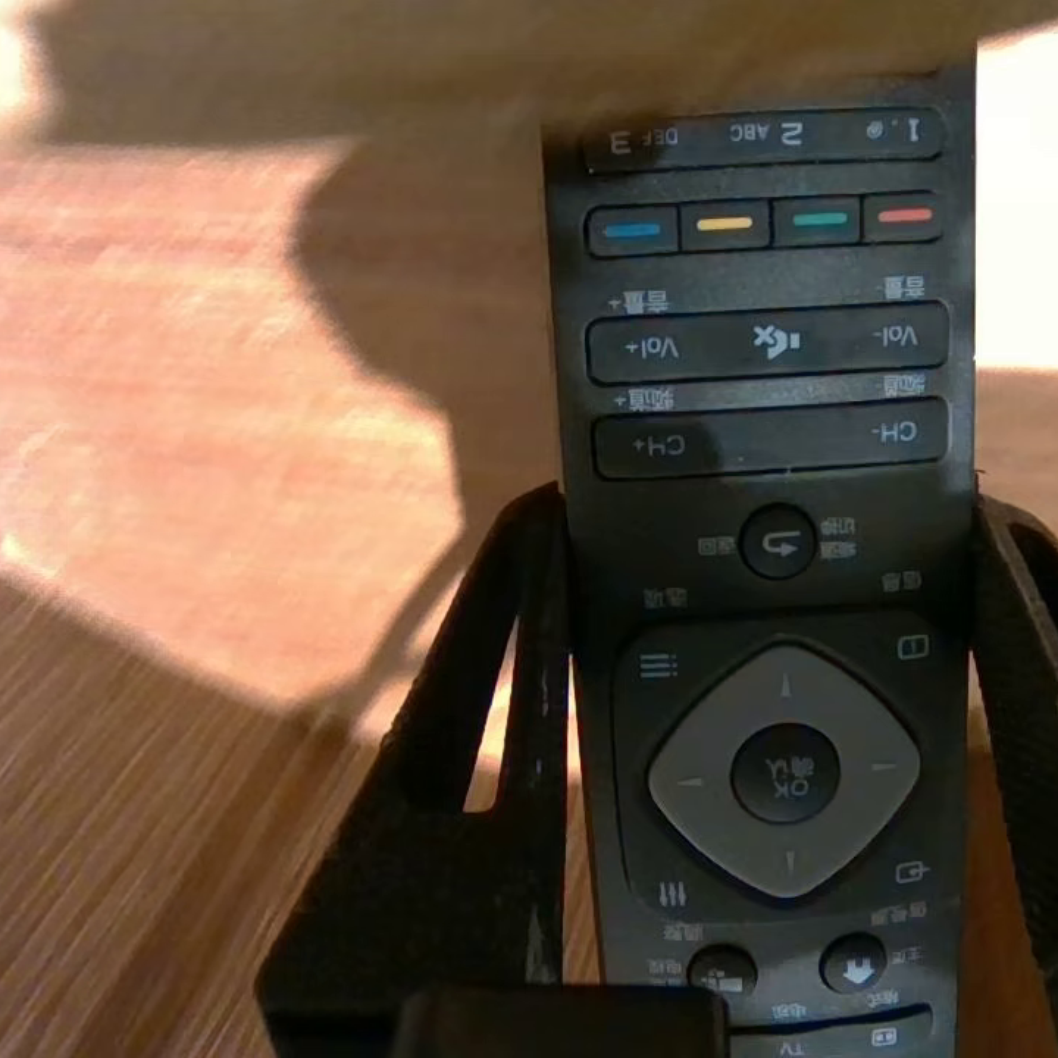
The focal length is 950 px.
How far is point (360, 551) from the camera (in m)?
0.189
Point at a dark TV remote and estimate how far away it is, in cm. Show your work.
Location: (772, 369)
Edges: (575, 563), (967, 562)
Span in the image = sqrt((967 - 575)^2 + (563 - 562)^2) = 392 px
Real span ≈ 4.4 cm
Depth = focal length * real span / span in the image = 950 * 4.4 / 392 = 10.7 cm
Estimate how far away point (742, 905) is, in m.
0.108
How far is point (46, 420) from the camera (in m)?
0.182
